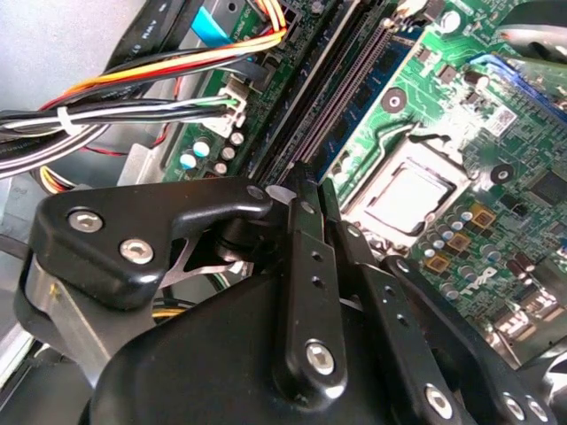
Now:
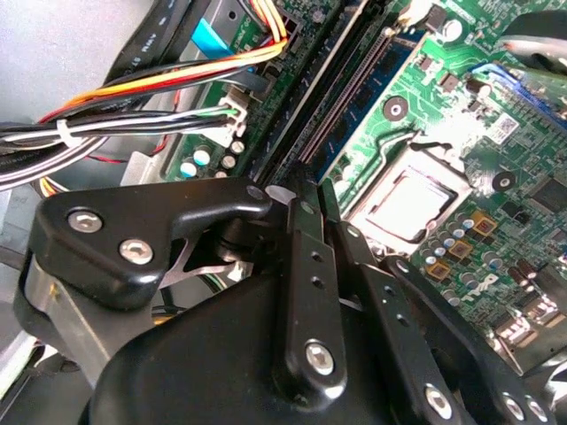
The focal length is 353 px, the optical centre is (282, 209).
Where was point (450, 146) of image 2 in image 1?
[449, 138]
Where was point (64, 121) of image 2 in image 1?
[64, 109]
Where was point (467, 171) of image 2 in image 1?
[465, 163]
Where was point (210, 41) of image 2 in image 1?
[210, 30]
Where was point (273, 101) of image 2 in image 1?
[272, 92]
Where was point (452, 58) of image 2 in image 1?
[450, 50]
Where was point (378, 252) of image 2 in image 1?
[377, 245]
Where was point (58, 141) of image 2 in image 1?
[59, 128]
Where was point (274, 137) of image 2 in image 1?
[273, 127]
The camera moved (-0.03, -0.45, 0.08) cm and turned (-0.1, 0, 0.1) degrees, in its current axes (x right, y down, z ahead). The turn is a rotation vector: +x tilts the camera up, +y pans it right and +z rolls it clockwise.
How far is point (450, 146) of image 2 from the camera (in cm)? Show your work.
Match in image 1: (449, 138)
Lens distortion: small
With the camera's turn undone = (449, 138) rotated by (0.1, 0, -0.1) degrees = (449, 137)
Parallax in y = 137 - 146 = -9 px, too small to triangulate
Depth by eye: about 17.4 cm
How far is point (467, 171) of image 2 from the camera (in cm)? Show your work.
Match in image 1: (465, 163)
Lens distortion: small
With the camera's turn undone = (465, 163) rotated by (0.1, 0, -0.1) degrees = (465, 162)
Parallax in y = 162 - 171 = -9 px, too small to triangulate
Depth by eye: about 18.1 cm
